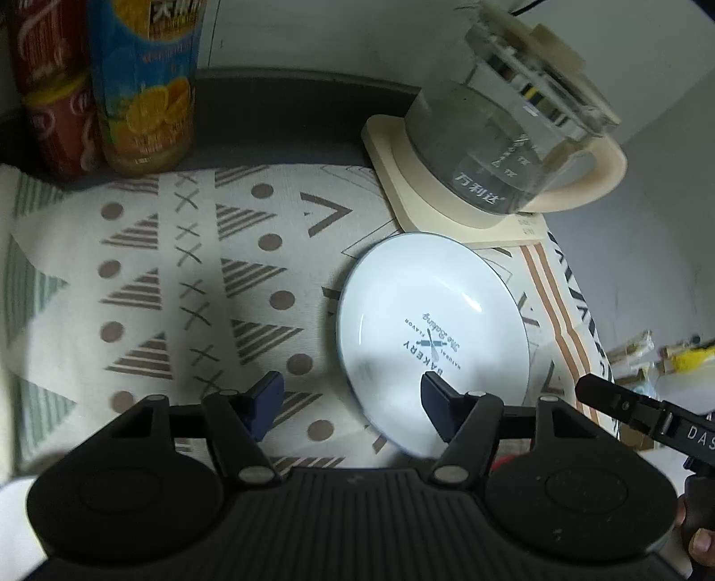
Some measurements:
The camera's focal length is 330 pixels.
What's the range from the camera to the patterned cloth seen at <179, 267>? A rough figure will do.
It's roughly 21 centimeters from the lens.
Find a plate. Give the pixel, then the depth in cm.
<429, 313>, 27 centimeters
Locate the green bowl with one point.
I don't see any green bowl in this image.
